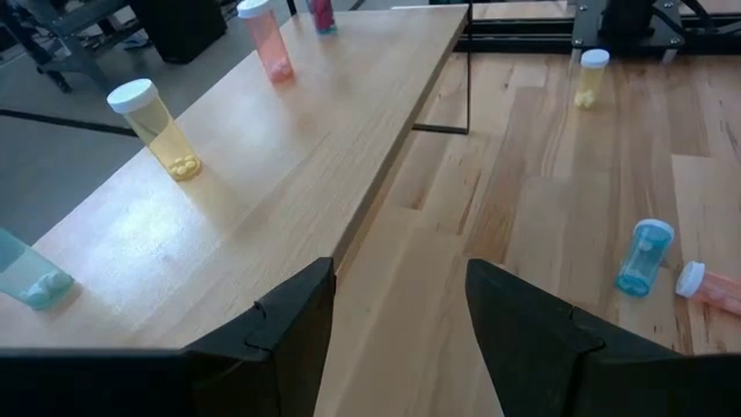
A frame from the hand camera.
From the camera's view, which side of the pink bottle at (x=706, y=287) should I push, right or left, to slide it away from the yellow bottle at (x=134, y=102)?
left
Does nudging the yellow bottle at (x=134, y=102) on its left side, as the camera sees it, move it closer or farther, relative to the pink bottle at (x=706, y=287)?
closer
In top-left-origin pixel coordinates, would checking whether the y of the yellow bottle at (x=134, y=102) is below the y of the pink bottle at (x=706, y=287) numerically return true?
yes
